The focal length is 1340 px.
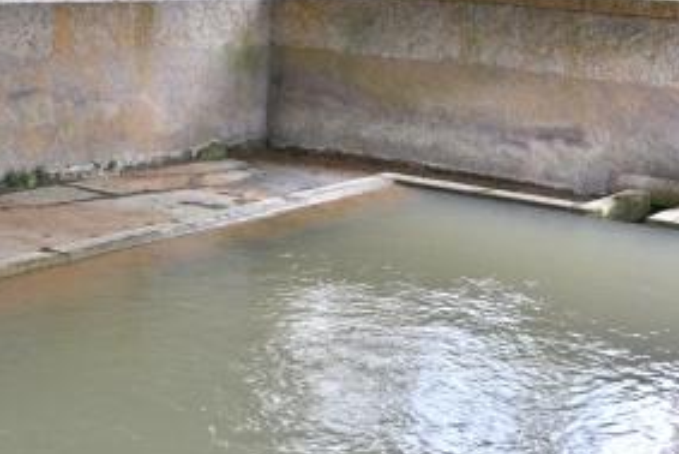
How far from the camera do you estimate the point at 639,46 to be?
9452 millimetres

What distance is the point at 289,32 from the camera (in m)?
10.9

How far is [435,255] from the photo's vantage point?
774 centimetres

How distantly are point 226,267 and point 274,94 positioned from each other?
409 cm

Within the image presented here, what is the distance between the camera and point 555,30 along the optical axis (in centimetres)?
974

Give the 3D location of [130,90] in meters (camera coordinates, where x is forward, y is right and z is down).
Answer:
(9.57, -1.51, -0.99)

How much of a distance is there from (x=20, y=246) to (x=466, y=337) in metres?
2.48

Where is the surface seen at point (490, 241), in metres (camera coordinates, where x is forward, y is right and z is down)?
(8.18, 0.90, 0.09)

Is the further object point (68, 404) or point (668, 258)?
point (668, 258)

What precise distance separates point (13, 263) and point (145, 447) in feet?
7.49

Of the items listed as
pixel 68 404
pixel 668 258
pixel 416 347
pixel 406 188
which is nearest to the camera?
pixel 68 404

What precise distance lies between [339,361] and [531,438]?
101cm

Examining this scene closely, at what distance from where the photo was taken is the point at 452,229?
27.7ft

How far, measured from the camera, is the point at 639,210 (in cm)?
933

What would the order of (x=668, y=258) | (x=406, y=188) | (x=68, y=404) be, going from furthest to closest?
(x=406, y=188) → (x=668, y=258) → (x=68, y=404)

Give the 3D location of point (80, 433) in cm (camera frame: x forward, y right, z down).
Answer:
(477, -94, 75)

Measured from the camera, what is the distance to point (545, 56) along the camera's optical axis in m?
9.81

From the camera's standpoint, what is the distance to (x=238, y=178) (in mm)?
9485

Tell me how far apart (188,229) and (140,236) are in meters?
0.39

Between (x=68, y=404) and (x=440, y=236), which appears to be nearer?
(x=68, y=404)

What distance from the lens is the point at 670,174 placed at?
9481 mm

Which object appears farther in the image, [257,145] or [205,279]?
[257,145]

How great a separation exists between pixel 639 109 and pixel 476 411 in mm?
4761
